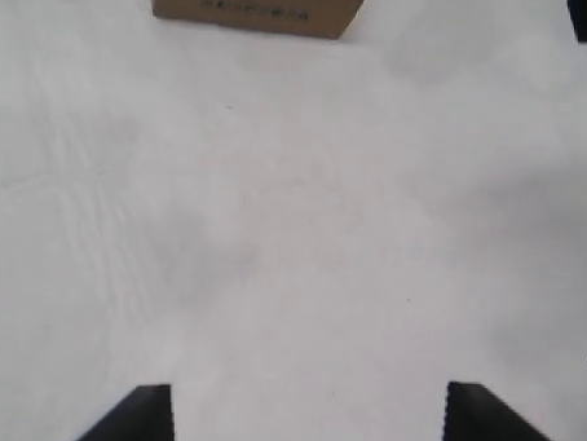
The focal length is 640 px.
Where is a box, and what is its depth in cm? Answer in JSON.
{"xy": [259, 1], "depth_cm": 45.1}
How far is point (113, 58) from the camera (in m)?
0.44
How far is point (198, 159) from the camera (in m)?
0.44
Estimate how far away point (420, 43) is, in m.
0.54
